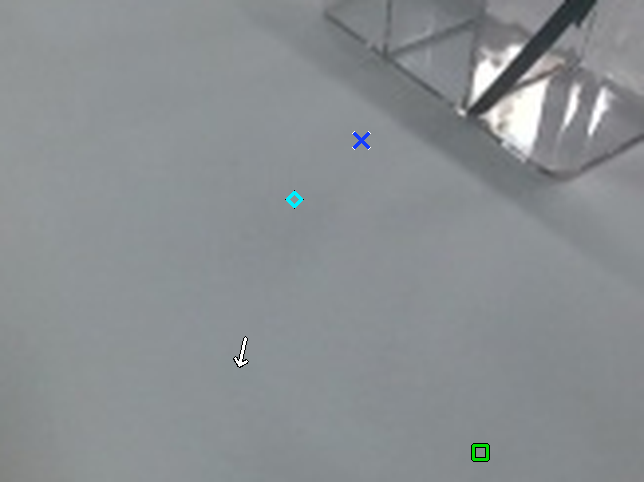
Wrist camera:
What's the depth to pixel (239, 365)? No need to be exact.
I'd say 22 cm.
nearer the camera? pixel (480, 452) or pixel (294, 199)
Pixel (480, 452) sits closer.
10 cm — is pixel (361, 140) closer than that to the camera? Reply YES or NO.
NO
